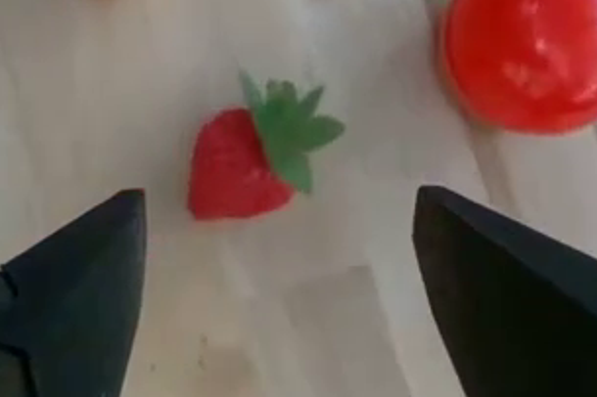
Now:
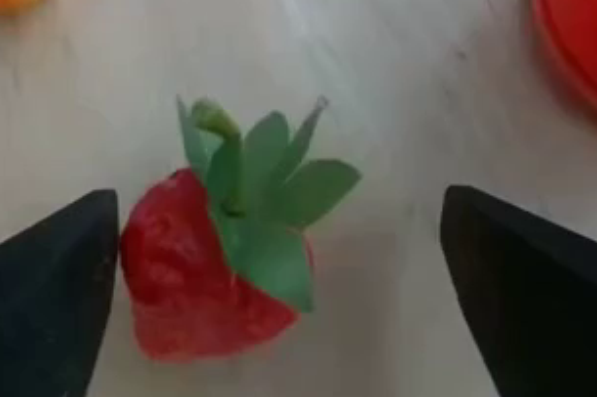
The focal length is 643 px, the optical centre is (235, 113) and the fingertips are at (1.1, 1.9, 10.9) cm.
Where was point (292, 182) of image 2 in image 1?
[306, 126]
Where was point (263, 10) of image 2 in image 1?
[278, 11]
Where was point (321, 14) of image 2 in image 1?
[314, 21]
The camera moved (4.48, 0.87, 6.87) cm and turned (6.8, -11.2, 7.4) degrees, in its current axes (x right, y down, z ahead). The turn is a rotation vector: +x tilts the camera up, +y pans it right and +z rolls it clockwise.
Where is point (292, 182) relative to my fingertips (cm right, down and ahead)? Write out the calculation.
Same point in image 1: (306, 126)
Lens distortion: small
Corrected for the turn = (306, 126) rotated by (-6.8, 11.2, -7.4) degrees = (445, 187)
Shift in x = 445 − 292 = 153 px
Pixels from centre = 445 − 235 = 210 px
Depth = (focal length × move right − pixels from centre × move ahead) ÷ shift = (643 × 4.48 − 210 × 6.87) ÷ 153 = (2880.64 − 1442.7) ÷ 153 = 1437.94 ÷ 153 = 9.4 cm
Right of the camera = (x − centre x) × depth ÷ focal length = (292 − 235) × 9.4 ÷ 643 = 0.8 cm
Down from the camera = (y − centre y) × depth ÷ focal length = (182 − 113) × 9.4 ÷ 643 = 1.0 cm
Offset = (right, down, depth) − fingertips = (0.8, 1.0, 9.4) − (1.1, 1.9, 10.9) = (-0.3, -0.9, -1.5) cm
Between the fingers? maybe
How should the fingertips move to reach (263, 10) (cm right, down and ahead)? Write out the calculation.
Same point in image 1: (278, 11)
Lens distortion: small
Corrected for the turn = (278, 11) rotated by (-6.8, 11.2, -7.4) degrees = (397, 73)
Shift in x = 397 − 263 = 134 px
Pixels from centre = 397 − 235 = 162 px
Depth = (focal length × move right − pixels from centre × move ahead) ÷ shift = (643 × 4.48 − 162 × 6.87) ÷ 134 = (2880.64 − 1112.94) ÷ 134 = 1767.7 ÷ 134 = 13.2 cm
Right of the camera = (x − centre x) × depth ÷ focal length = (263 − 235) × 13.2 ÷ 643 = 0.6 cm
Down from the camera = (y − centre y) × depth ÷ focal length = (10 − 113) × 13.2 ÷ 643 = -2.1 cm
Offset = (right, down, depth) − fingertips = (0.6, -2.1, 13.2) − (1.1, 1.9, 10.9) = (-0.5, -4.0, 2.3) cm
Between the fingers? no
